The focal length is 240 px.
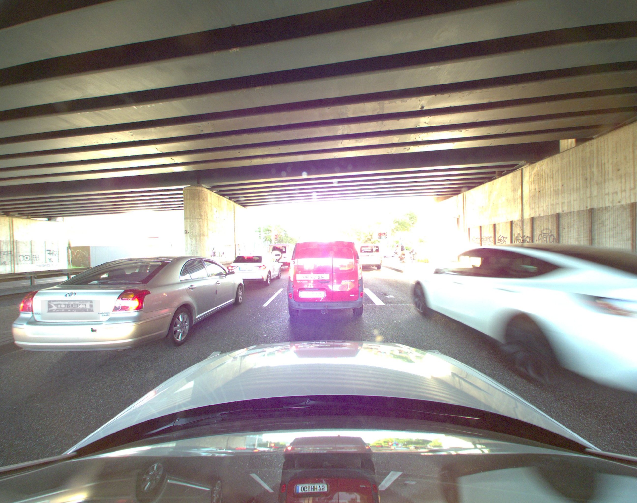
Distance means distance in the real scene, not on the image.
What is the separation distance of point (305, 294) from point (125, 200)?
58.4 ft

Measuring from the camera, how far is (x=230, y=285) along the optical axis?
592 cm

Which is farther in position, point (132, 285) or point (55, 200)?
point (55, 200)

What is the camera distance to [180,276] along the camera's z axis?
4076 millimetres

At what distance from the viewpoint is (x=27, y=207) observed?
60.3 feet

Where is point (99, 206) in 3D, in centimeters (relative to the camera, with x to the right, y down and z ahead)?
(-1764, -343, 1883)

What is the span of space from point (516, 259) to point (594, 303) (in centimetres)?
152

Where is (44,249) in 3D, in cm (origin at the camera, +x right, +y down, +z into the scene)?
(-2575, -9, 2202)

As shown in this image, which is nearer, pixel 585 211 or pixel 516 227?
pixel 585 211

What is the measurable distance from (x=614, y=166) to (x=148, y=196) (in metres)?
22.2

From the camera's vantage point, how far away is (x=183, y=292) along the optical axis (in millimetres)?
3969

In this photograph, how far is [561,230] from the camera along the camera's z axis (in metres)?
8.56

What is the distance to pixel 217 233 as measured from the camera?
1420 cm

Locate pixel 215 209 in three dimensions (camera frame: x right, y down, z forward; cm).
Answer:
(-628, -236, 1394)

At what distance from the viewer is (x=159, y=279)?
366 centimetres

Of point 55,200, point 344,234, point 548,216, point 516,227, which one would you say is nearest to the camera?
point 548,216

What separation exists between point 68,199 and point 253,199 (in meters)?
11.9

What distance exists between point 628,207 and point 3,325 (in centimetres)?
1495

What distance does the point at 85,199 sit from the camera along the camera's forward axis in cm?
1587

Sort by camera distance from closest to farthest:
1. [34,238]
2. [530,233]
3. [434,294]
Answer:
[434,294], [530,233], [34,238]

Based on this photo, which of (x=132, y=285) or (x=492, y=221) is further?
(x=492, y=221)

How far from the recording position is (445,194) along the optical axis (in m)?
17.6

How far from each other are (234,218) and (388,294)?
42.0 feet
